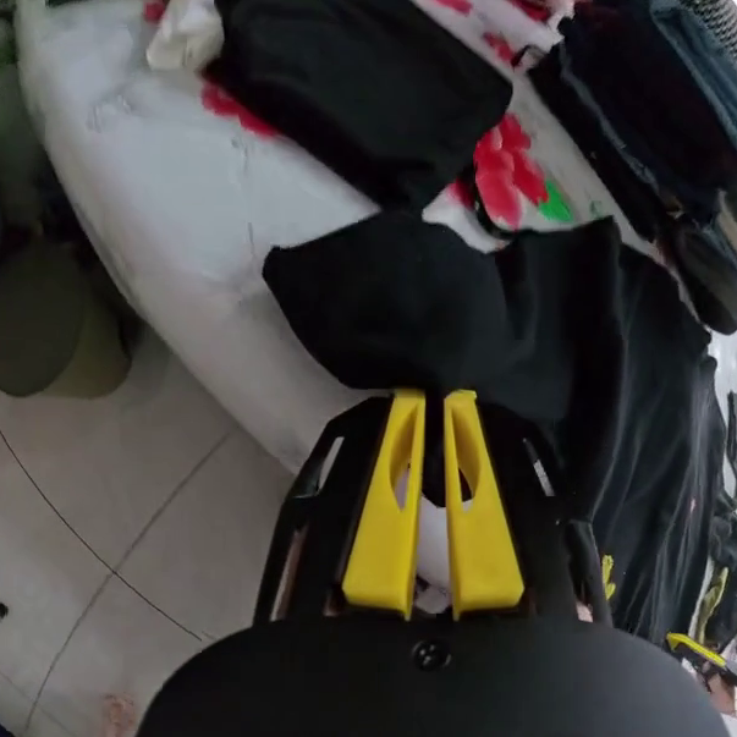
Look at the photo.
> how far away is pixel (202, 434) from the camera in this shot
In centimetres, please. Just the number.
84.6
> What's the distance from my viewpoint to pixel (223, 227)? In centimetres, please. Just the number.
19.0
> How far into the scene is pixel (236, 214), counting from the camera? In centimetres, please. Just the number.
19.4
